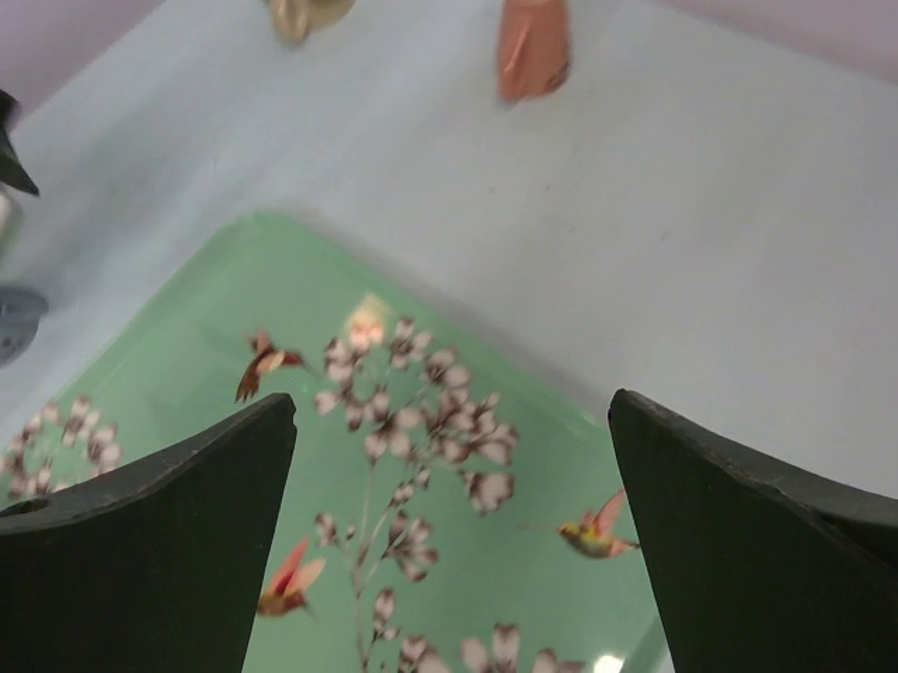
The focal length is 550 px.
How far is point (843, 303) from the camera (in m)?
0.393
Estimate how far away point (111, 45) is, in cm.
61.1
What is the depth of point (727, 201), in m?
0.438
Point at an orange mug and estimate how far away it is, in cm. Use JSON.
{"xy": [535, 35], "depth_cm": 45.0}
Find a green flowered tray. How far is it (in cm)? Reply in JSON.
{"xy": [435, 449], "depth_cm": 38.4}
